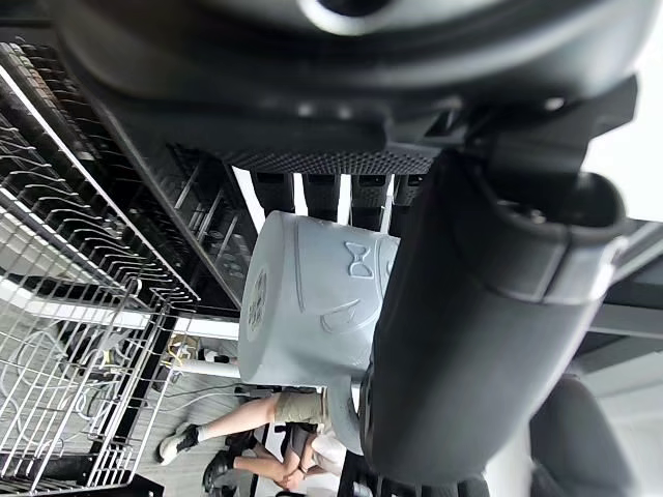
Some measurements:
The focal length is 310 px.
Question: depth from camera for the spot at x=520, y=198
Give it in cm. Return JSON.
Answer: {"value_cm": 4.7}

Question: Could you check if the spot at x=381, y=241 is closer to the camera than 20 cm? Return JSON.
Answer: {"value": true}

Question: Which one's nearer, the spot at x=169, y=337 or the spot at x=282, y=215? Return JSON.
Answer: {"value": "spot at x=282, y=215"}

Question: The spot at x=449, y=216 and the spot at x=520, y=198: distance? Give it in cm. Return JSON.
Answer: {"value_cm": 1.1}

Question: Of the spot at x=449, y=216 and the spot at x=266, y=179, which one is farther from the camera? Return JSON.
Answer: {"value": "spot at x=266, y=179"}

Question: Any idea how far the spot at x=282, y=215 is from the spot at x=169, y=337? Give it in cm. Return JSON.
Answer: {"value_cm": 64.7}

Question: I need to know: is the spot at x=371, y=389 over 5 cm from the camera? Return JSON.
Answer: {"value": true}

